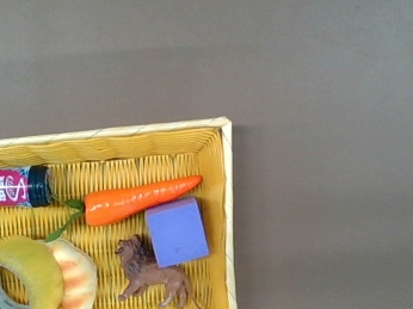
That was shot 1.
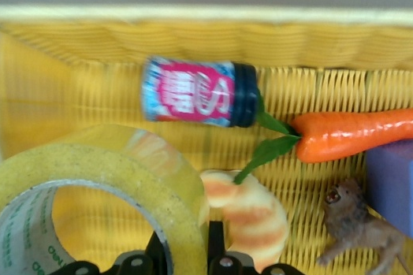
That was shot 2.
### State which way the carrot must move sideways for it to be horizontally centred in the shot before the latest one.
Right

